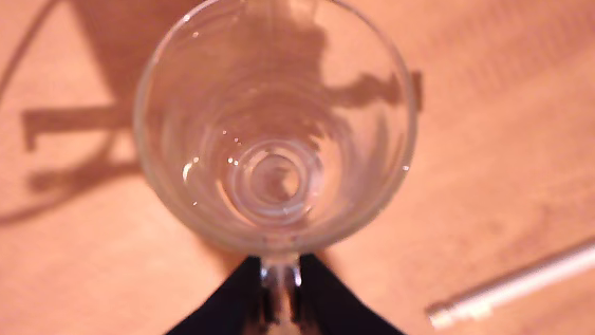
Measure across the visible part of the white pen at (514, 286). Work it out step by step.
Physical size ≈ 1.4 cm
Endpoints: (509, 273), (519, 297)
Apparent size = sqrt((519 - 509)^2 + (297 - 273)^2) = 26 px
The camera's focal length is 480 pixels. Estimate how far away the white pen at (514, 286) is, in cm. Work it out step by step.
Depth = focal length * physical size / apparent size = 480 * 1.4 / 26 = 25.8 cm
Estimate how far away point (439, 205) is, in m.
0.25
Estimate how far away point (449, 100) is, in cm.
24.1
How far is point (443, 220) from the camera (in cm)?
24.8
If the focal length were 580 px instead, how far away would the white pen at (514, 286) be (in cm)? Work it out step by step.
Depth = focal length * physical size / apparent size = 580 * 1.4 / 26 = 31.2 cm
